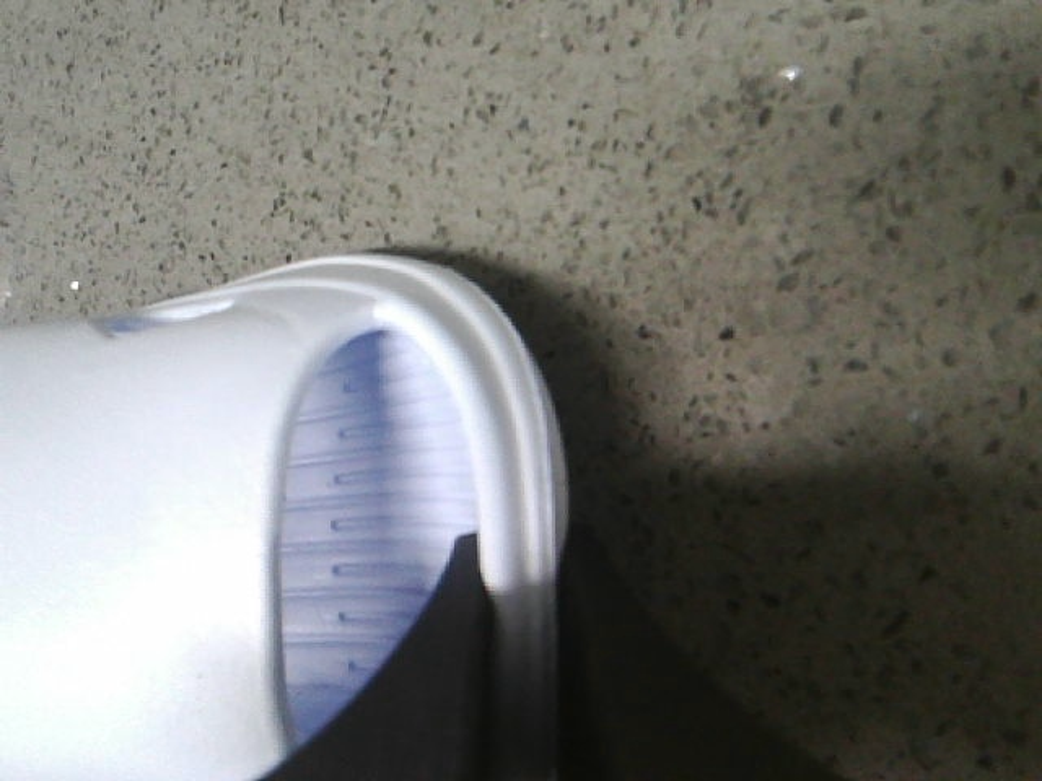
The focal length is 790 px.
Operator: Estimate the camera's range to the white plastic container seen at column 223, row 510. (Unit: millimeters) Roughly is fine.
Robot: 133
